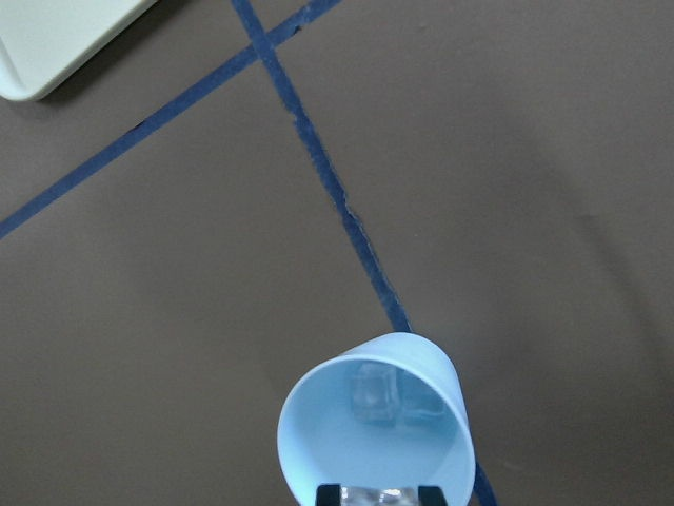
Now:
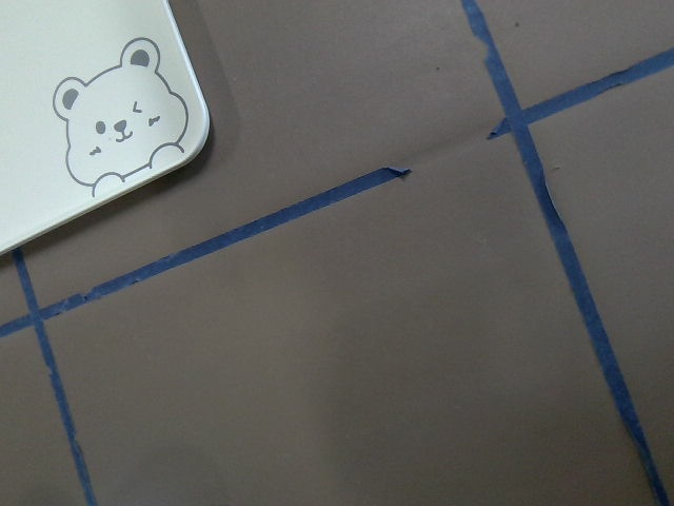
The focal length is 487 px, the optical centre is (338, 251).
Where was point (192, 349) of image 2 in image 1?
[531, 19]
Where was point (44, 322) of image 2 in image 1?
[276, 49]
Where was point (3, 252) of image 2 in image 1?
out of view
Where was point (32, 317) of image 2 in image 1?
[256, 48]
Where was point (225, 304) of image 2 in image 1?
out of view
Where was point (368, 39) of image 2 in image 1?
out of view
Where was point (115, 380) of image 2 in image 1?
[402, 102]
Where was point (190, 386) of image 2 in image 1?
[533, 77]
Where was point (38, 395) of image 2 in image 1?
[279, 158]
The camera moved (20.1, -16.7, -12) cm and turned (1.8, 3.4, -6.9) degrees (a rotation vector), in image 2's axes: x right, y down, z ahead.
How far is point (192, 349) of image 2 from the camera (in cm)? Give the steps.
Same point in image 1: (531, 19)
Lens distortion: small
With the camera's turn undone = (531, 19) rotated by (-1.8, -3.4, 6.9) degrees = (520, 65)
Shift in x = 520 - 192 = 328 px
Pixels from centre = 520 - 338 = 182 px
Depth = (focal length * move right - pixels from centre * move ahead) / shift = (487 * 20.1 - 182 * (-12)) / 328 = (9788.7 - (-2184)) / 328 = 11972.7 / 328 = 36.5 cm
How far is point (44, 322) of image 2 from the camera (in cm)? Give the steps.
Same point in image 1: (276, 49)
Lens distortion: small
With the camera's turn undone = (276, 49) rotated by (-1.8, -3.4, 6.9) degrees = (271, 58)
Shift in y = 58 - 322 = -264 px
Pixels from centre = 58 - 251 = -193 px
Depth = (focal length * move down - pixels from centre * move ahead) / shift = (487 * (-16.7) - (-193) * (-12)) / (-264) = (-8132.9 - 2316) / (-264) = -10448.9 / (-264) = 39.6 cm
